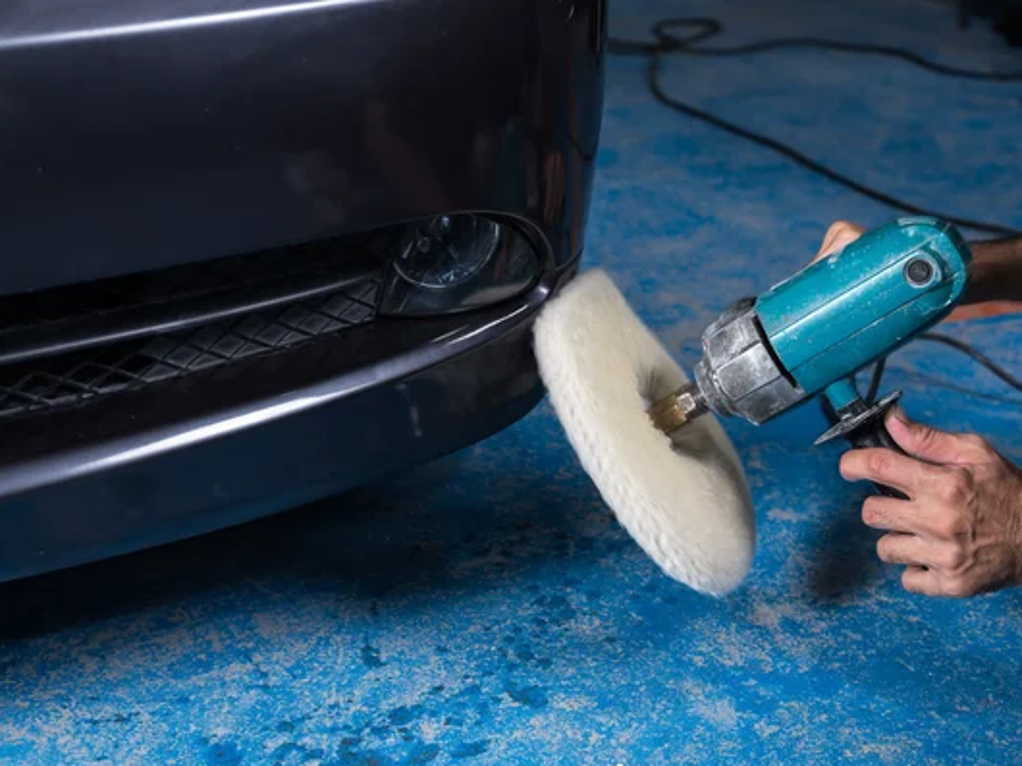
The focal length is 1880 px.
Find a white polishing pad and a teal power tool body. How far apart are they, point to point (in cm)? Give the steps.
White polishing pad: pixel (635, 452), depth ≈ 111.9 cm
Teal power tool body: pixel (826, 334), depth ≈ 110.0 cm
Offset in the image plane ≈ 13.1 cm
Depth offset = 111.9 - 110.0 = 1.9 cm
Total distance = √(offset in the image plane² + depth offset²) = √(13.1² + 1.9²) = 13.2 cm
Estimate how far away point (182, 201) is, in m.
0.987
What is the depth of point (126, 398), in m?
1.070
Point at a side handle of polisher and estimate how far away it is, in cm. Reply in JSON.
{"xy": [860, 423], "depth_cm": 114.9}
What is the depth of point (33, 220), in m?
0.969
